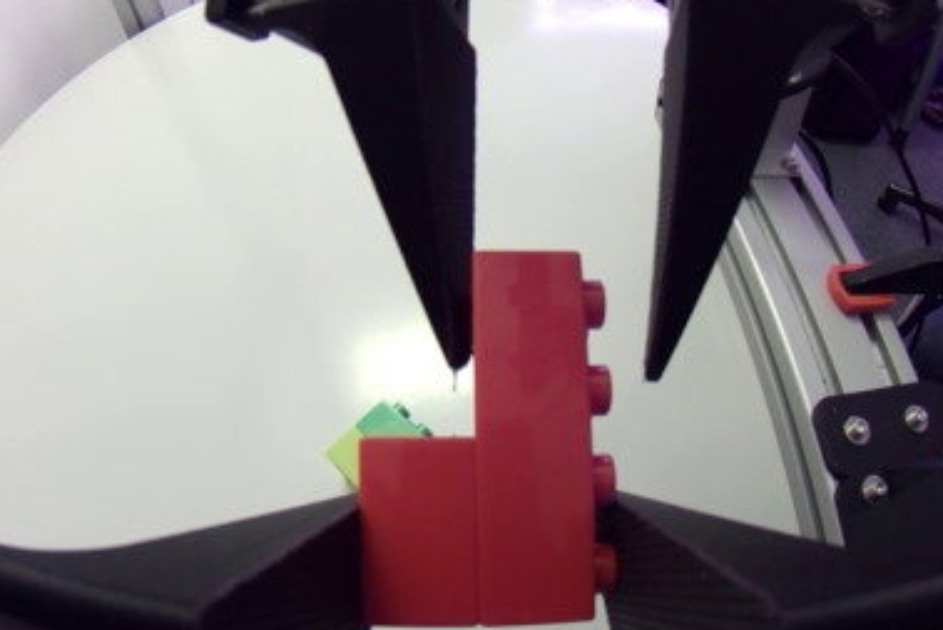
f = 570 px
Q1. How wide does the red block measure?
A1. Approximately 1.7 cm.

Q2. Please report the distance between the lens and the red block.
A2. 8.3 cm.

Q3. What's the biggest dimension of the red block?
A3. Estimated 5.7 cm.

